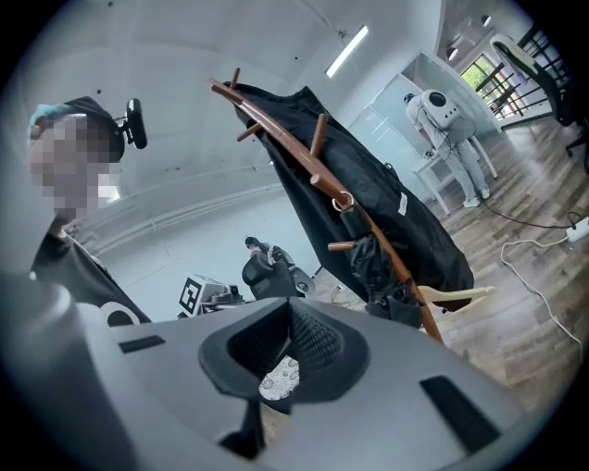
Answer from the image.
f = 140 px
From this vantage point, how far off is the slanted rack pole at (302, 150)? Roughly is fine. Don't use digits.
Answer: One foot
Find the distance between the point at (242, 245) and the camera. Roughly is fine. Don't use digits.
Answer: Ten feet
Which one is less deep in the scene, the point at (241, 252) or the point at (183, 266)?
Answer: The point at (183, 266)
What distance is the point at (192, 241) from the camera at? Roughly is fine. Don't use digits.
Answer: Eight feet
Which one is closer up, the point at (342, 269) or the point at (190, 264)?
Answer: The point at (342, 269)
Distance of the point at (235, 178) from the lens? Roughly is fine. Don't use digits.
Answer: Eleven feet
